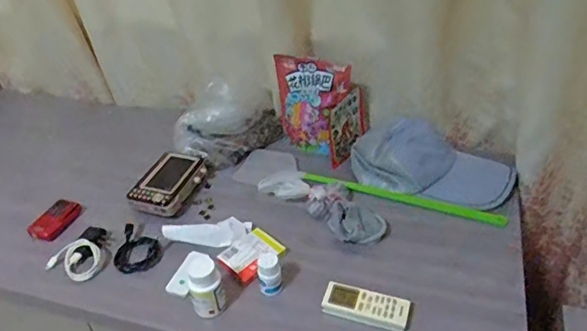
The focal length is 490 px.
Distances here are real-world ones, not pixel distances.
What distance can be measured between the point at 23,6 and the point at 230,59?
19.47 inches

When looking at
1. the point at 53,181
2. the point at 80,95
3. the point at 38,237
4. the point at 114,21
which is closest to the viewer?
the point at 38,237

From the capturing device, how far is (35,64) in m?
1.189

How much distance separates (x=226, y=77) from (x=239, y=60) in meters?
0.061

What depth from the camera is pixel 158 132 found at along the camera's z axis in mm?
1017

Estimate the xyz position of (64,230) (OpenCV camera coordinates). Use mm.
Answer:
(-405, 114, 873)

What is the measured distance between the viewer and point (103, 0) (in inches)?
40.76

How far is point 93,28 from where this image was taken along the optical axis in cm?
108.6

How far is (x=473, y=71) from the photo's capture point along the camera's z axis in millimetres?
921

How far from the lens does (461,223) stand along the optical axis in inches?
33.37

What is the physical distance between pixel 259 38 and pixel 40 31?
0.548m

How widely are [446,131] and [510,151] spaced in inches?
5.30

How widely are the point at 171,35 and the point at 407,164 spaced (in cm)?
54.9

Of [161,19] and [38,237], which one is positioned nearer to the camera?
[38,237]

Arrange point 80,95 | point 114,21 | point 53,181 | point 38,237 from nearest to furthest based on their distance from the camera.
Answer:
point 38,237, point 53,181, point 114,21, point 80,95

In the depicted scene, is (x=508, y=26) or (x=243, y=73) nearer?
(x=508, y=26)

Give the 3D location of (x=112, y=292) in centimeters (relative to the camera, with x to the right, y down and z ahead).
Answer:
(-28.7, 20.1, 78.2)

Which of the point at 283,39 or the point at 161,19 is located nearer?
the point at 283,39

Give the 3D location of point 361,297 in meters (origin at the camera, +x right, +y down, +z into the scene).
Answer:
(0.099, 0.191, 0.714)

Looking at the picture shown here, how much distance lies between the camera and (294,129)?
1.007 metres

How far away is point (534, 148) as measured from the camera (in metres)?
0.946

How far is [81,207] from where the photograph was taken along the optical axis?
908mm

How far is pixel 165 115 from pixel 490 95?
66.3 centimetres
